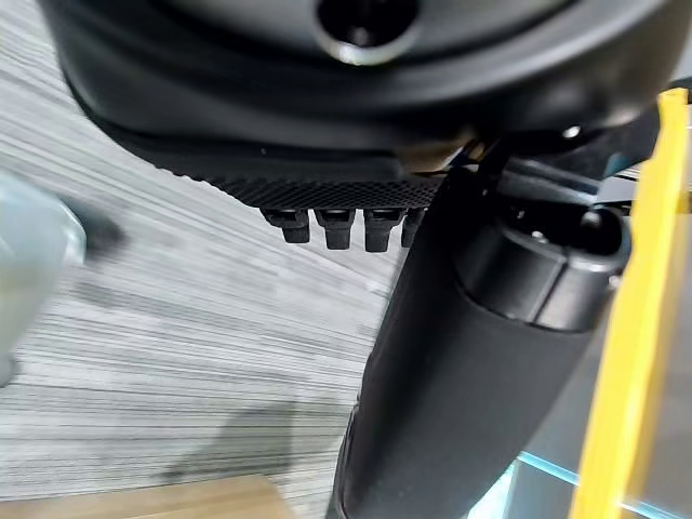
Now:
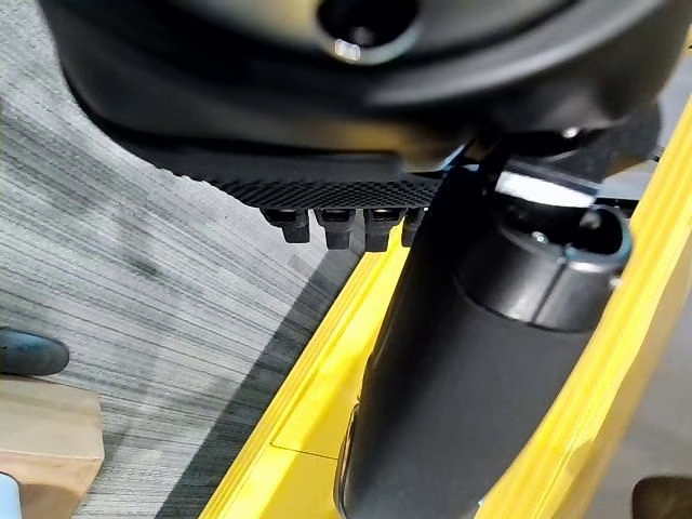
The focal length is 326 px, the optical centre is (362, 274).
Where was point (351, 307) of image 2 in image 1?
hidden
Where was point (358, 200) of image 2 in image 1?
on the gripper
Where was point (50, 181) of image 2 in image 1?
[203, 341]
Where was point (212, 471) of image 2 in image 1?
hidden
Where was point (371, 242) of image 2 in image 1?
on the gripper
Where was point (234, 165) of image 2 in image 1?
on the gripper
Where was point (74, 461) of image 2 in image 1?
out of view
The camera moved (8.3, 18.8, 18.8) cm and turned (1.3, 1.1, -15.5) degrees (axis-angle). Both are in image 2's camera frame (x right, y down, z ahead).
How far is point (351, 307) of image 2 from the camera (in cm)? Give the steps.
Match in image 1: hidden, so can't triangulate
Depth by eye ≈ 63.0 cm
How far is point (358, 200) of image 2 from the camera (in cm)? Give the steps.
Match in image 1: it moves with the camera, so can't triangulate
Depth by eye ≈ 9.8 cm
